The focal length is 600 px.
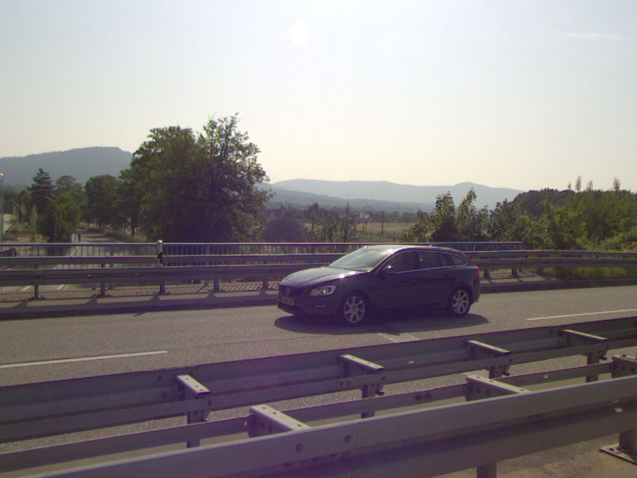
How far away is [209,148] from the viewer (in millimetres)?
47999

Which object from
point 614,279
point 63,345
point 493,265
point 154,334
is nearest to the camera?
point 63,345

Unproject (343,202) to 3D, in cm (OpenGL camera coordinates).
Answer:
(96, 144, -2434)

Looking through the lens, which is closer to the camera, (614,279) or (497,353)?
(497,353)

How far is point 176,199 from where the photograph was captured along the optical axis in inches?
1760

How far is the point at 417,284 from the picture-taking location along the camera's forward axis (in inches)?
483

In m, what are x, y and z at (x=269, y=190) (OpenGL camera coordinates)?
(-4.12, 3.98, -50.45)

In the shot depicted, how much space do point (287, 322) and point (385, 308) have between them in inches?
114

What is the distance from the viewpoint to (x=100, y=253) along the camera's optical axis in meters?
12.7

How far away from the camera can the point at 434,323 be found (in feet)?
36.6

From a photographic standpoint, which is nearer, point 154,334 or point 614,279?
point 154,334

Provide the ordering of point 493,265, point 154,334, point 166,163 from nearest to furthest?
point 154,334
point 493,265
point 166,163

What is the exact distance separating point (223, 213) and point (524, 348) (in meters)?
42.7

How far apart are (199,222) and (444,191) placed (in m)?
22.2

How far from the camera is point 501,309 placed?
13.3m

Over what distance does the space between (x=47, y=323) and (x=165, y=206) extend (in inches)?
1483

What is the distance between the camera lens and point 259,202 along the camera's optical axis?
50.9 meters

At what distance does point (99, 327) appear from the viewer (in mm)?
10017

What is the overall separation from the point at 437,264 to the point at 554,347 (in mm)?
7261

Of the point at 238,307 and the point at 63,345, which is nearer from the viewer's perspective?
the point at 63,345

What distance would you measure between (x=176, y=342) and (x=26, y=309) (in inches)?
162

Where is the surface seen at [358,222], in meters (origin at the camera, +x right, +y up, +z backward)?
(1.64, 0.66, -25.12)

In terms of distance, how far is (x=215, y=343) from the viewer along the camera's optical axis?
29.3ft
